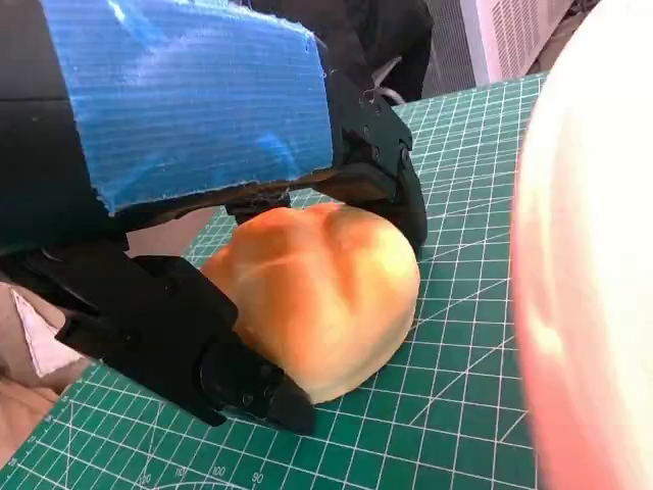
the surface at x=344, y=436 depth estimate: 0.125 m
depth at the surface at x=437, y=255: 0.170 m
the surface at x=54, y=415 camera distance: 0.188 m
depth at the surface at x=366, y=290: 0.116 m
